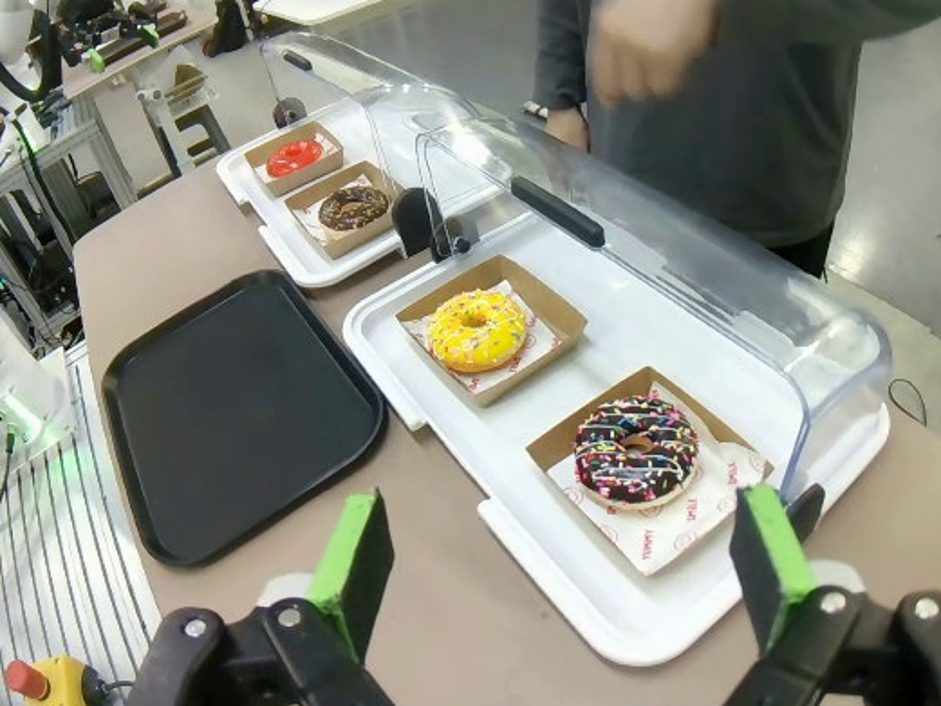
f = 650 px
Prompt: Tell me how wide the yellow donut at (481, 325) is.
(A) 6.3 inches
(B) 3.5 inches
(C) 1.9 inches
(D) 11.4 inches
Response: (B) 3.5 inches

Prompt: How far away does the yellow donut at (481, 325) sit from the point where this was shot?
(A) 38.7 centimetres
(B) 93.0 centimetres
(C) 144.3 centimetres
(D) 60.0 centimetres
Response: (D) 60.0 centimetres

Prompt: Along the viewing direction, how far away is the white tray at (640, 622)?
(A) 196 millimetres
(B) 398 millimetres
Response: (B) 398 millimetres

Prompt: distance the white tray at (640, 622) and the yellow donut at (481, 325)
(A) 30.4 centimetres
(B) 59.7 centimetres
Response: (A) 30.4 centimetres

